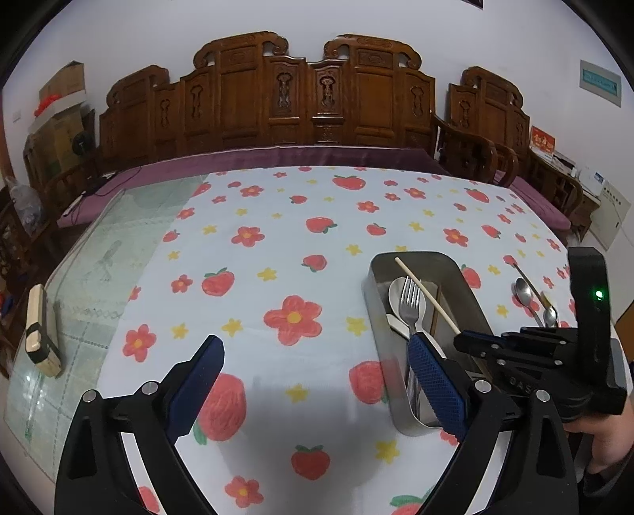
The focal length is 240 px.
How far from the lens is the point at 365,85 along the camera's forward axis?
0.98 m

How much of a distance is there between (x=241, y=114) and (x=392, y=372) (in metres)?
1.31

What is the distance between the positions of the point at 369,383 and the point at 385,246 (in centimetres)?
22.9

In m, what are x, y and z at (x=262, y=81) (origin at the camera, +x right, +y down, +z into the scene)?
(-0.275, -0.966, 0.952)

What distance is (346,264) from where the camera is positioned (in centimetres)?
35.5

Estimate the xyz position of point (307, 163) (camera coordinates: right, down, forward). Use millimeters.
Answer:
(-38, -434, 929)

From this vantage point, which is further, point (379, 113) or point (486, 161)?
point (379, 113)

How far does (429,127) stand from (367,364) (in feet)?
4.38

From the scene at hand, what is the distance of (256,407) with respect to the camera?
0.691 ft

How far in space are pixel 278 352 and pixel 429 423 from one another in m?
0.18

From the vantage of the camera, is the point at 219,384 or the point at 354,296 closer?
the point at 219,384

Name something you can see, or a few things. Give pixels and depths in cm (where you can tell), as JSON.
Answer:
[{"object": "grey metal tray", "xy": [451, 285], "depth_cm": 29.1}, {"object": "small wooden block", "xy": [38, 329]}, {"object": "steel fork", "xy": [411, 300], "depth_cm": 28.0}]

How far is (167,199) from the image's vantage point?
20.46 inches

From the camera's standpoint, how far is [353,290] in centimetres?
32.1

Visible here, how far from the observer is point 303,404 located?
0.705 feet

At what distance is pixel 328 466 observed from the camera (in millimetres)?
170

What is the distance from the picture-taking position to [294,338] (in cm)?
27.0

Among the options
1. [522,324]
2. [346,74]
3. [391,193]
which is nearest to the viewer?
[522,324]
